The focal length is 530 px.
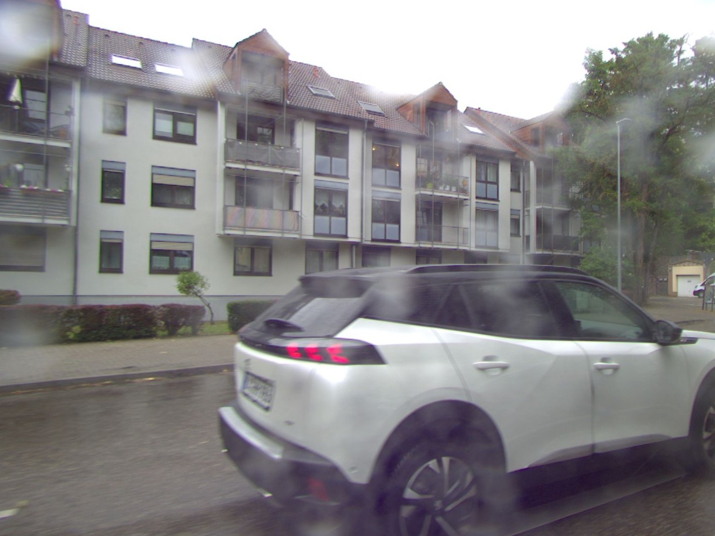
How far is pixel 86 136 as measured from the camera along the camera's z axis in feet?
70.1

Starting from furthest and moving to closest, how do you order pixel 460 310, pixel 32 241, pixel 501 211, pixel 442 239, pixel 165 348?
pixel 501 211
pixel 442 239
pixel 32 241
pixel 165 348
pixel 460 310

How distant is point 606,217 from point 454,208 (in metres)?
8.61

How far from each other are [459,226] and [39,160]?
19916 mm

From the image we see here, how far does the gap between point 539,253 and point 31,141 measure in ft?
89.7

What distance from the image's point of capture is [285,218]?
23408mm

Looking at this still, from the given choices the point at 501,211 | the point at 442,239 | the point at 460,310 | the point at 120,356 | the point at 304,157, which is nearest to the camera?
the point at 460,310

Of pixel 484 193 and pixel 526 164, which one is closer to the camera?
pixel 484 193

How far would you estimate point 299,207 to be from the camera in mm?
24132

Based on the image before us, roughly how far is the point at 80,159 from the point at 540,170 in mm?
25836

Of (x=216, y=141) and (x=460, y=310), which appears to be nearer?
(x=460, y=310)

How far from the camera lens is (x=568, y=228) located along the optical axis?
110 feet

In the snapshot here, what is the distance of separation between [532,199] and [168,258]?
69.2 ft

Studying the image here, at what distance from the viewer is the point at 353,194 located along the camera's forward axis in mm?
25437

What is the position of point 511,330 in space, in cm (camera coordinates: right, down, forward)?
(89, 34, 301)

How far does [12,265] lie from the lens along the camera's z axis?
66.6 ft

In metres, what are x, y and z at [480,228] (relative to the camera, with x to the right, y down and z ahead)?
(7.10, -2.20, 30.20)

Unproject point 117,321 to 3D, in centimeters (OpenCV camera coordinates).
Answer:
(-588, 126, 1339)

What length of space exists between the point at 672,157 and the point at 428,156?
1327 cm

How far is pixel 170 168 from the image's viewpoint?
2279 cm

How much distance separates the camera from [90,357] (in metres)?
10.1

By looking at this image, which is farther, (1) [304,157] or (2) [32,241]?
(1) [304,157]

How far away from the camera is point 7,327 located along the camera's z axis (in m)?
12.2
